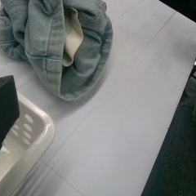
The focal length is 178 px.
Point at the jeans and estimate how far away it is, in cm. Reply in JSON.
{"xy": [57, 45], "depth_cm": 19.3}
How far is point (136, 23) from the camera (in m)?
0.416
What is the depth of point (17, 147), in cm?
19.0
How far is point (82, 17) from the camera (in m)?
0.204
